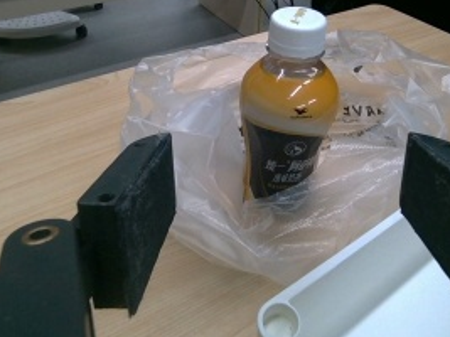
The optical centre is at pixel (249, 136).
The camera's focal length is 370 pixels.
Assuming the axes x right, y up, z forward, what is the location of the bottle in centimeters relative to the camera?
=> [2.2, 2.5, 19.4]
